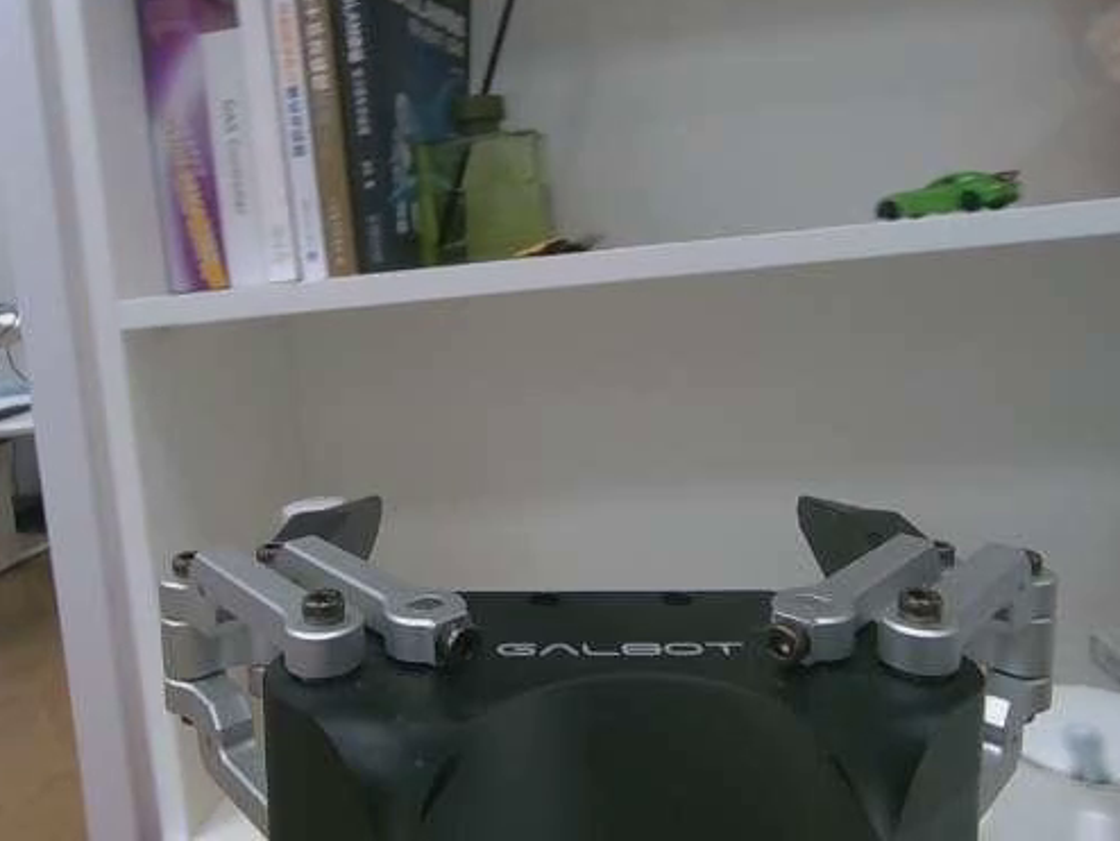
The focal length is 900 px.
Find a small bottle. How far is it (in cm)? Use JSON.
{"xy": [484, 189], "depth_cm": 61.8}
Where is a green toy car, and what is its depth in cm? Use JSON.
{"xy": [966, 193], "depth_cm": 51.0}
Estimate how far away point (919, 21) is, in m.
0.69
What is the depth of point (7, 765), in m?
2.13
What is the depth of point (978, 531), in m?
0.71
